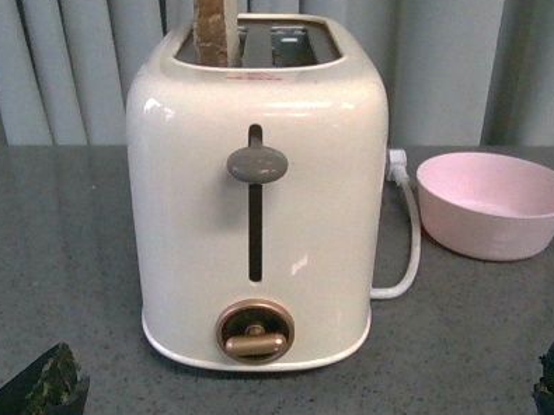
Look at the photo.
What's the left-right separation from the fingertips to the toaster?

Left: 7 mm.

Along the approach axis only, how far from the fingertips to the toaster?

Around 129 mm.

